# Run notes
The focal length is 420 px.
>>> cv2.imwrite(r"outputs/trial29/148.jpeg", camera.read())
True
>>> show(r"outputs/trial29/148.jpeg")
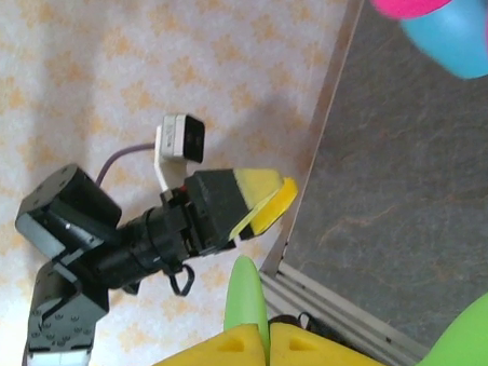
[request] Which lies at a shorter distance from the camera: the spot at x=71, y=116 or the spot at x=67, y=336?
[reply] the spot at x=67, y=336
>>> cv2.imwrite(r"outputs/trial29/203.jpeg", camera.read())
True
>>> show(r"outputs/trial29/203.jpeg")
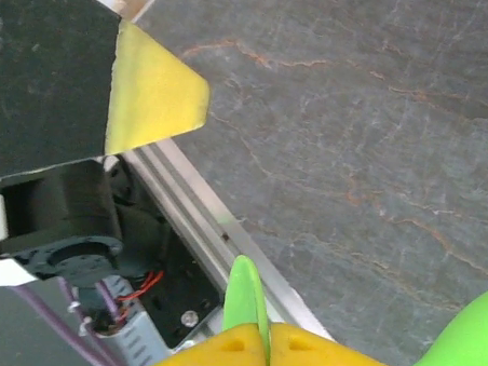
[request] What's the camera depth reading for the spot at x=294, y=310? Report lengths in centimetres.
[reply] about 33.7 cm
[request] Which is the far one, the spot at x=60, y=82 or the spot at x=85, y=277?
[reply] the spot at x=85, y=277
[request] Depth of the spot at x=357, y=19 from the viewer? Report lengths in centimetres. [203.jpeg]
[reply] about 38.1 cm
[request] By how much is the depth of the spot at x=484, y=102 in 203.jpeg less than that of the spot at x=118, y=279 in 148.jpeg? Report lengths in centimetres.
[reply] 8.6 cm
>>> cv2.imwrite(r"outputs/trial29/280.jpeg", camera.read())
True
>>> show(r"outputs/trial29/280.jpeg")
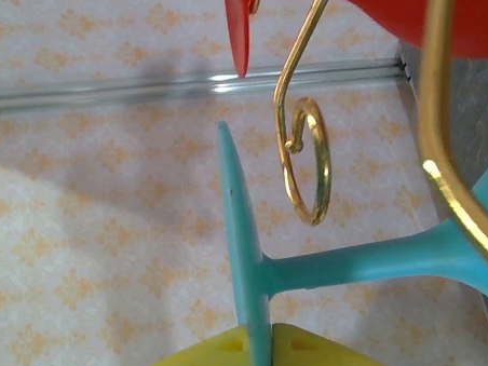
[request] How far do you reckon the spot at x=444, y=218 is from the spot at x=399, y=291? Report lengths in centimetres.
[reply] about 15.6 cm
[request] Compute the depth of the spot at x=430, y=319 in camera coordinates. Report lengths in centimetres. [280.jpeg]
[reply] about 64.1 cm
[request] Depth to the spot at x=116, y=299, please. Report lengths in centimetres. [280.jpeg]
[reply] about 64.1 cm
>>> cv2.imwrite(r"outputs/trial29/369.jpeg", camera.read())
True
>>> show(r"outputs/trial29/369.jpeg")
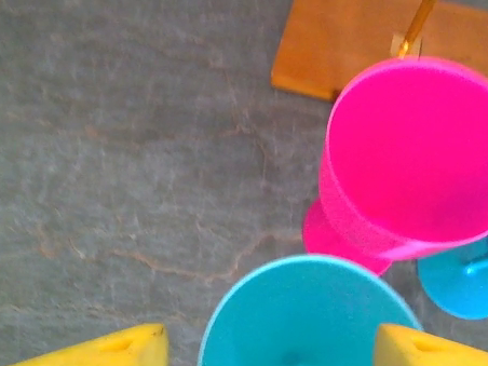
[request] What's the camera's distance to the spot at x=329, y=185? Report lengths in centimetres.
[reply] about 17.6 cm
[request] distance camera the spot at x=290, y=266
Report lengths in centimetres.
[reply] about 15.8 cm
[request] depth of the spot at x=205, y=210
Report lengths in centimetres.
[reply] about 33.4 cm
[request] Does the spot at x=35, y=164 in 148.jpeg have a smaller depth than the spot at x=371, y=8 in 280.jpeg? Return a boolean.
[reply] false
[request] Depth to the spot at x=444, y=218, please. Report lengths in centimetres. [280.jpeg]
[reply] about 70.5 cm
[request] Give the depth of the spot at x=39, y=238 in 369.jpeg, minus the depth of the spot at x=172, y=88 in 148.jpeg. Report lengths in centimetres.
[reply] -44.3 cm
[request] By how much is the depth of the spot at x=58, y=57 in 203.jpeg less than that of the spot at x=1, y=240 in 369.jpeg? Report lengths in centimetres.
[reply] 22.4 cm
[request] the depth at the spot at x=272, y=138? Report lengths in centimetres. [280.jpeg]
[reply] about 75.1 cm
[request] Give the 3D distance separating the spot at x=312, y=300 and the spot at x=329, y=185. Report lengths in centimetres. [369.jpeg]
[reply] about 4.8 cm
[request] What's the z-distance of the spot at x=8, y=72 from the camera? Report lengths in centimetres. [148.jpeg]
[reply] about 67.0 cm
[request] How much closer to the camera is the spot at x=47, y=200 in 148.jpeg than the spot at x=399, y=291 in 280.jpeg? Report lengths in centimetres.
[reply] 30.6 cm
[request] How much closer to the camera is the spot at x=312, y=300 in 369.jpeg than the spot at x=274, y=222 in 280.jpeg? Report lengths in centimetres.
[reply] 52.2 cm
